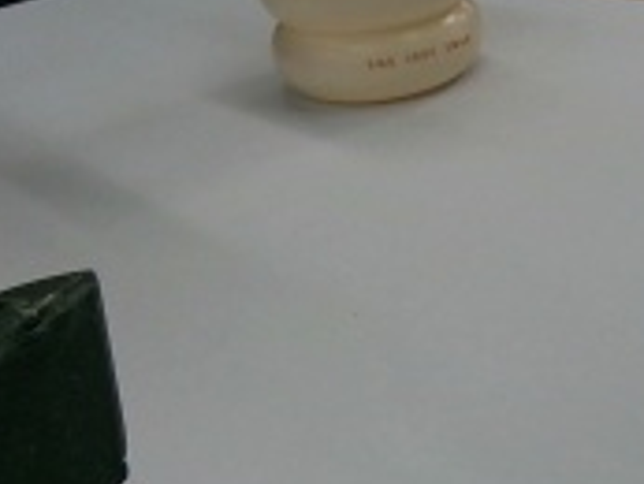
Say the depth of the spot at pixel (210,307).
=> About 0.260 meters
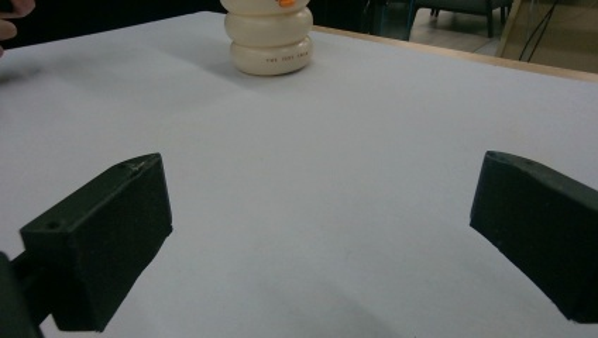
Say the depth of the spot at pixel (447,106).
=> About 0.283 meters
